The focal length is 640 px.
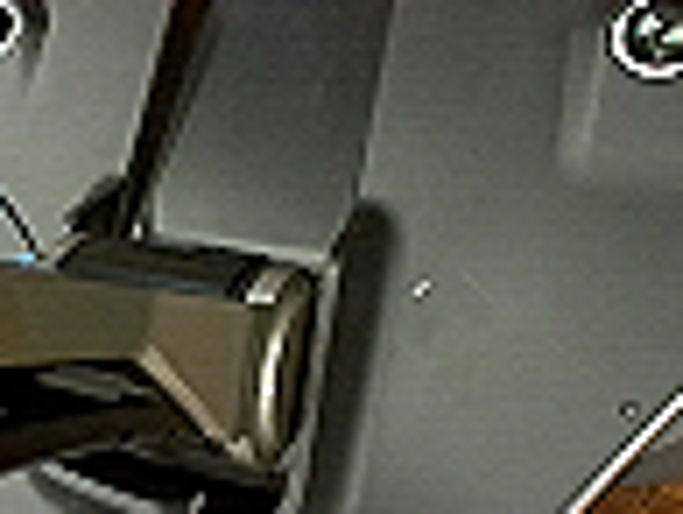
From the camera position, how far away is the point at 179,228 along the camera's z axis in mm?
499

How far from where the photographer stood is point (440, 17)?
44.8 cm

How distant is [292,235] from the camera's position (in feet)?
1.534

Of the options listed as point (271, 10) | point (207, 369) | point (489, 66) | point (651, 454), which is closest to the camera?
point (207, 369)

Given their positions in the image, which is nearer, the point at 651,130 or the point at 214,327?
the point at 214,327

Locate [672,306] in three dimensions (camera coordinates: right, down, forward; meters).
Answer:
(0.192, 0.029, 0.383)

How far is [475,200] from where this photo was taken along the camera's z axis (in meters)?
0.417

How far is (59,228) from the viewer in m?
0.498

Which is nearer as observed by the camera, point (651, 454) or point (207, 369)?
point (207, 369)

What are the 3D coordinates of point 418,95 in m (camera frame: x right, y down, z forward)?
(0.052, -0.111, 0.439)

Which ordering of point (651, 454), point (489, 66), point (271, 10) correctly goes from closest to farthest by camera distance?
point (651, 454) → point (489, 66) → point (271, 10)

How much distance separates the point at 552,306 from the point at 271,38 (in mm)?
313

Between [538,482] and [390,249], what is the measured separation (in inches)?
6.43

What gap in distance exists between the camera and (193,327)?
324 mm

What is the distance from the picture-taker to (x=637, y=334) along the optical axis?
1.255ft

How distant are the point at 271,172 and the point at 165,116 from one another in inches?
4.29

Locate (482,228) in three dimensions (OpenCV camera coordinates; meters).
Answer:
(0.089, -0.018, 0.412)

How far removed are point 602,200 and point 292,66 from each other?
0.259m

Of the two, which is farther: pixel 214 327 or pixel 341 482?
pixel 341 482

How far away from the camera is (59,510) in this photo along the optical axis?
17.99 inches

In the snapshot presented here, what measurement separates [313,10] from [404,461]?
36.2cm

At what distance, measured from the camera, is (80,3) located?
549mm

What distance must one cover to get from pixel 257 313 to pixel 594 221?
214 mm
